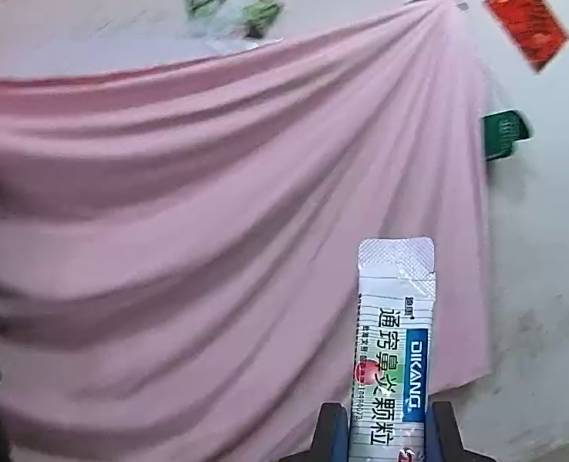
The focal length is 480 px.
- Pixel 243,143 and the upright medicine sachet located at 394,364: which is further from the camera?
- pixel 243,143
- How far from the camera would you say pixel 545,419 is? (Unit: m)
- about 1.362 m
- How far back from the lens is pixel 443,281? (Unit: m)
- about 1.174 m
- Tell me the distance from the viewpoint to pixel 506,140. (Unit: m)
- about 1.155 m
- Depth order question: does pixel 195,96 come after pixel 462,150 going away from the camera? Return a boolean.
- false
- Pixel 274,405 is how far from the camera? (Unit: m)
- about 1.017 m
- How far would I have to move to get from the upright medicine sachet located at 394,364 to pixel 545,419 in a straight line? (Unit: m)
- about 1.632 m
